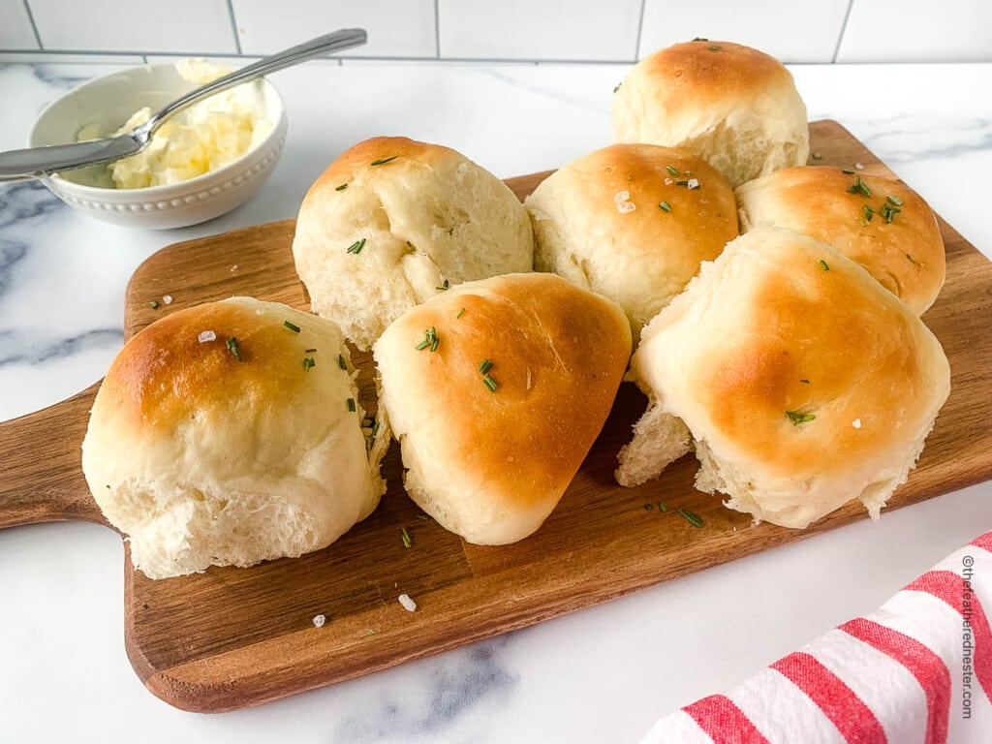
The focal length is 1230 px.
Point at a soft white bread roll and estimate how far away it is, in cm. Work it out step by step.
Pixel: (787, 382)
Opposite edges: (632, 370), (947, 390)
Span in the image = sqrt((947 - 632)^2 + (390 - 370)^2) = 316 px
True span ≈ 7.9 cm
Depth = focal length * true span / span in the image = 1230 * 7.9 / 316 = 30.8 cm
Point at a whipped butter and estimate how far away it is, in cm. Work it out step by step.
Pixel: (196, 133)
Opposite edges: (114, 184), (261, 91)
Span in the image = sqrt((261 - 114)^2 + (184 - 91)^2) = 174 px
True span ≈ 5.9 cm
Depth = focal length * true span / span in the image = 1230 * 5.9 / 174 = 41.7 cm
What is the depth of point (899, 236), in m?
0.344
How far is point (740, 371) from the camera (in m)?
0.303
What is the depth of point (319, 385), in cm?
30.9
